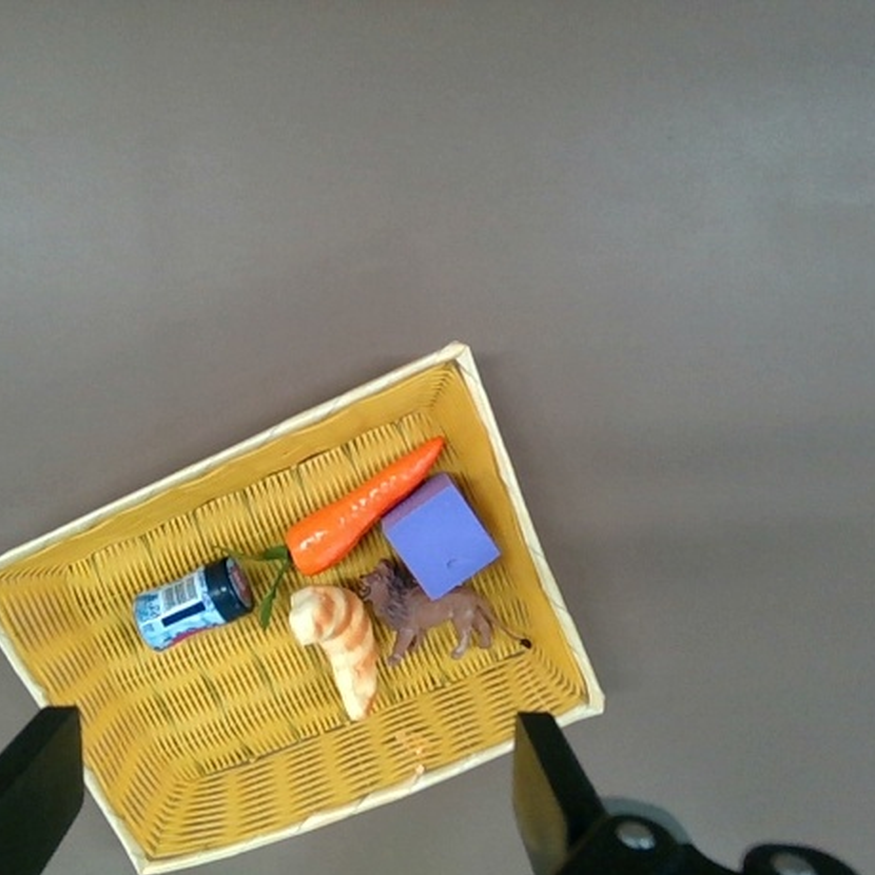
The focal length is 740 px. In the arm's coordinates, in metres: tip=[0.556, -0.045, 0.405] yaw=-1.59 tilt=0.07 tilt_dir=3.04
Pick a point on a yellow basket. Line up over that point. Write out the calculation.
Yellow basket: pixel (215, 466)
Going straight down, the gripper lands at: (337, 443)
Gap right in the picture ≈ -0.083 m
Gap up in the picture ≈ -0.009 m
Picture right, in the arm's axes = (cos(yaw), sin(yaw)) = (cos(-1.59), sin(-1.59)) = (-0.019, -1.000)
Picture up, in the arm's axes = (-sin(yaw), cos(yaw)) = (1.000, -0.019)
Move = gap right × picture right + gap up × picture up = -0.083 × (-0.019, -1.000) + (-0.009) × (1.000, -0.019) = (-0.007, 0.083) m
Target = tip + move = (0.556, -0.045) + (-0.007, 0.083) = (0.549, 0.038) m
Distance to move = √((-0.007)² + 0.083²) = 0.083 m
Lined up to begin with (within 0.02 m)? 0.083 ≥ 0.02, so no
